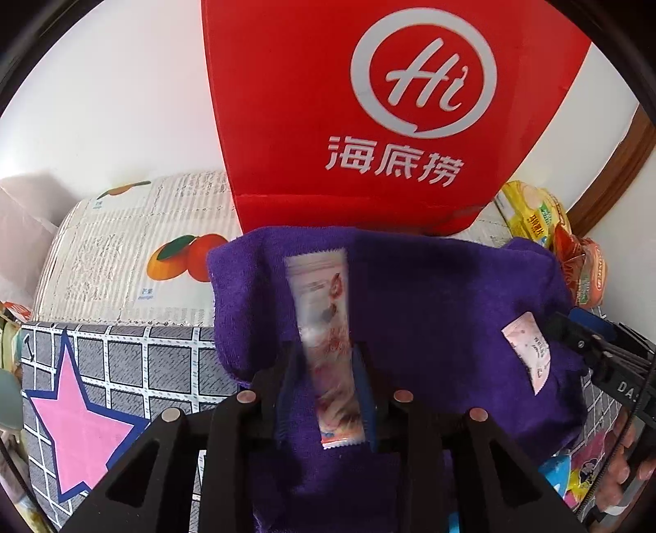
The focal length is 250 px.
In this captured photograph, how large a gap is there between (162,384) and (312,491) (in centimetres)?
13.0

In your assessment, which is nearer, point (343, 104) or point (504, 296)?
point (343, 104)

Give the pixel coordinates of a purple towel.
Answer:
(431, 295)

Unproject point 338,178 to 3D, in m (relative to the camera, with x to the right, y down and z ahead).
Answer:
(0.010, -0.073, 0.163)

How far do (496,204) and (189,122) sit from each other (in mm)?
406

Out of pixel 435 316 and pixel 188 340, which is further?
pixel 435 316

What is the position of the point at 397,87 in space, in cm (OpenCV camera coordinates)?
(3.9, -10.3, 9.7)

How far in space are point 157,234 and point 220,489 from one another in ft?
0.784

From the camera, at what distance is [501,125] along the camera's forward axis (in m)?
0.108

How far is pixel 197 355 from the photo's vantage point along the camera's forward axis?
0.161 m

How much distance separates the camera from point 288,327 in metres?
0.173

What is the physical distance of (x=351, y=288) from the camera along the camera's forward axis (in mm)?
188

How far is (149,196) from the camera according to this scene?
0.226 metres

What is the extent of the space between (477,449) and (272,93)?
6.59 inches

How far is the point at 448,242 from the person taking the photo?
193mm

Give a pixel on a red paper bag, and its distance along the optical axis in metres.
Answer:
[369,115], 0.116 metres

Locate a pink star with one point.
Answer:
(82, 427)

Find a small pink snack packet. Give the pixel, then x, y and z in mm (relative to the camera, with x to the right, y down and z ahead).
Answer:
[529,353], at (197, 65, 175)

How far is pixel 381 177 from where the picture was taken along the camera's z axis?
161 millimetres

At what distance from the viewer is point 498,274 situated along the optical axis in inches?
8.17

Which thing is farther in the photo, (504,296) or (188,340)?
(504,296)

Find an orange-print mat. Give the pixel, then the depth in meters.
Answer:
(123, 263), 0.187 meters
